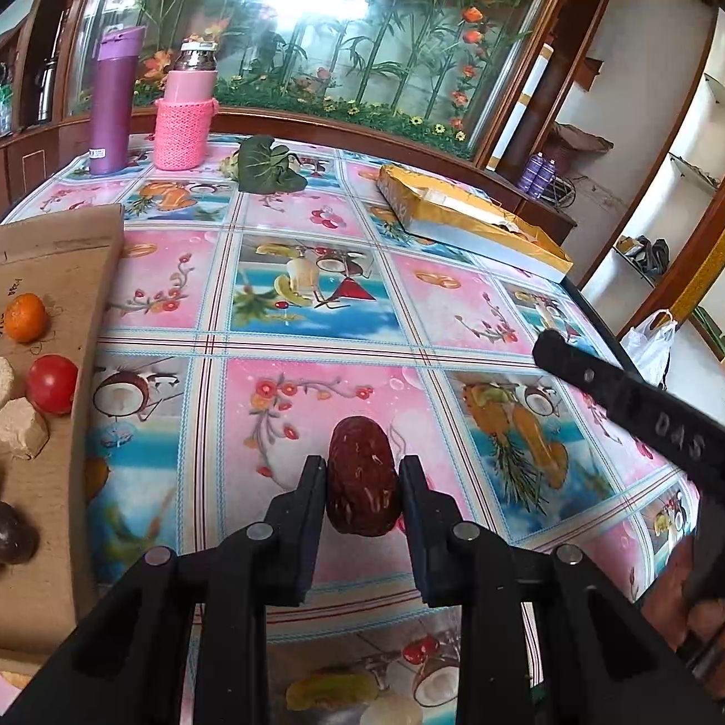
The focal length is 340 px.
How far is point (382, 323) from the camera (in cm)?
25.1
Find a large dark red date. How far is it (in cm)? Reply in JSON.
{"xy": [362, 473], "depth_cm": 10.6}
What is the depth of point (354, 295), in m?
0.26
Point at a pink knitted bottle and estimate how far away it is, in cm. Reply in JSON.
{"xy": [186, 115], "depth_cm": 29.2}
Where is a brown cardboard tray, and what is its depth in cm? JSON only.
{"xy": [86, 356], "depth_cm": 12.0}
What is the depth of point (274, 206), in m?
0.34
